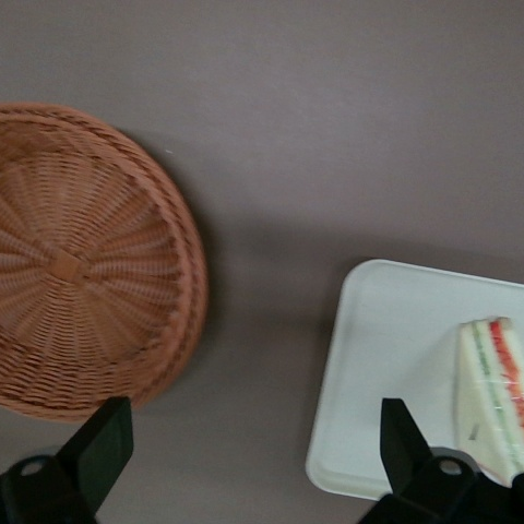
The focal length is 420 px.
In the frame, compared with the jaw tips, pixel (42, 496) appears lower.
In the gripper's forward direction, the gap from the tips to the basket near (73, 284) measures 258mm.
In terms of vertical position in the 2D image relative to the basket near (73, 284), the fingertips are further down.
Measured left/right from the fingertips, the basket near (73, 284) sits 202mm to the left.
